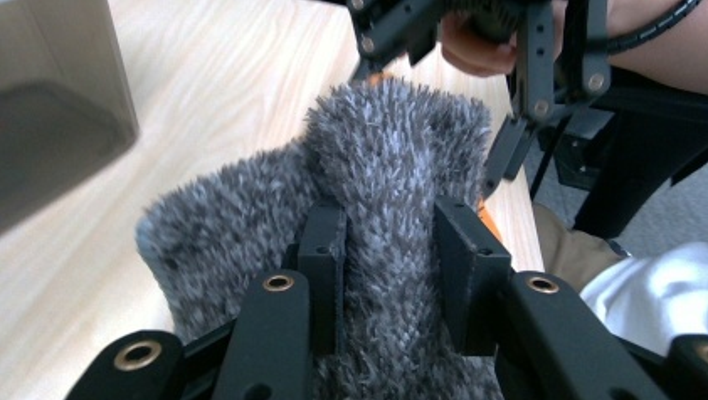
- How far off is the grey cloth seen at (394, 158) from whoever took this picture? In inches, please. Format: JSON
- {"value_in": 3.8}
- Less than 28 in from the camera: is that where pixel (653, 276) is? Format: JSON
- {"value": true}
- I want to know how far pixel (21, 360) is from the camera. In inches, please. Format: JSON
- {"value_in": 6.8}
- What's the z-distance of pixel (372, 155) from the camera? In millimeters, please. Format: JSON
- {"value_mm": 96}
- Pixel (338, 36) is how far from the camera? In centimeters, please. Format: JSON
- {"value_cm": 40.6}
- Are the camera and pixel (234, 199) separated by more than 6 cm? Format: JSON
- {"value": true}
